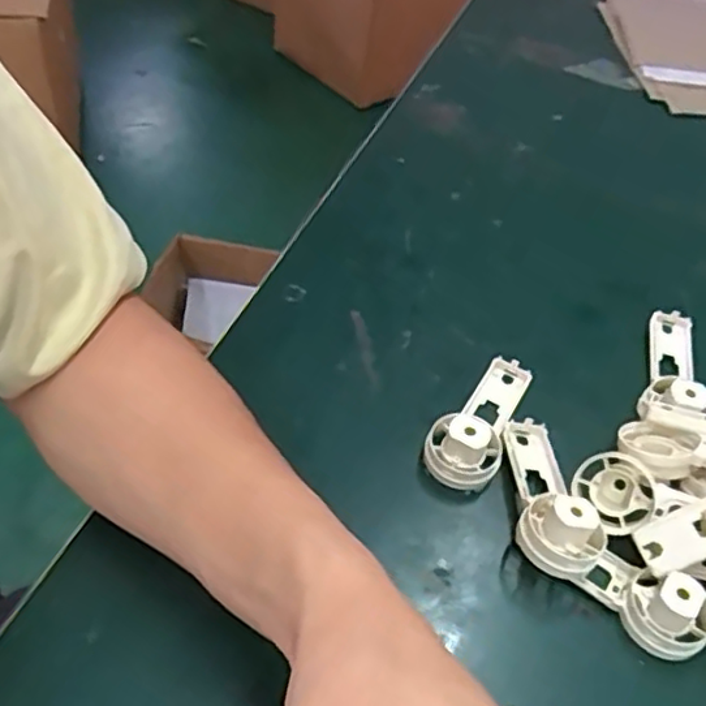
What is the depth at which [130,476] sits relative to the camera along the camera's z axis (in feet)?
1.008

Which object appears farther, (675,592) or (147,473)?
(675,592)

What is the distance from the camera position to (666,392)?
42.8cm

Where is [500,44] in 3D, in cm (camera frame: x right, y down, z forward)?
(15.4, -32.1, 77.3)

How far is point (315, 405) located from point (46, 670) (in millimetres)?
184

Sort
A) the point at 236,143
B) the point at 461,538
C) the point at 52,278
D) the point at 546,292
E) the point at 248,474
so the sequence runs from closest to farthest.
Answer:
the point at 248,474 → the point at 52,278 → the point at 461,538 → the point at 546,292 → the point at 236,143

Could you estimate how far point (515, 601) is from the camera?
359 mm

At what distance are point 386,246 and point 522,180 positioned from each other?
0.149 m

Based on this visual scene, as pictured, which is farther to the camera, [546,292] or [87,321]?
[546,292]

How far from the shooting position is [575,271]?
0.521 metres

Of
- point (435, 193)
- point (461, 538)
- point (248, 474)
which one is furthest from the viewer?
point (435, 193)

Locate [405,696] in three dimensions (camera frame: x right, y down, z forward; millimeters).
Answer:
(15, 95, 205)

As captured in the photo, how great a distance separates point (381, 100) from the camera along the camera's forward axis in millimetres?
2138

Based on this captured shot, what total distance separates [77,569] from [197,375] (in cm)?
10.2

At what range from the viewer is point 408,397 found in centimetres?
42.6

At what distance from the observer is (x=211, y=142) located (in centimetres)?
220.5

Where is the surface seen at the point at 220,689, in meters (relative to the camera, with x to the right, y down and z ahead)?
(-0.055, 0.141, 0.310)

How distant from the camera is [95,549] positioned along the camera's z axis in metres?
0.339

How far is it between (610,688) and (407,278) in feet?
0.908

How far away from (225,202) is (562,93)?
5.096 ft

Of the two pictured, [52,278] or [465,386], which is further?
[465,386]

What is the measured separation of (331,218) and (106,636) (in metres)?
0.326

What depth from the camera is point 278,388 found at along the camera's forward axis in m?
0.424
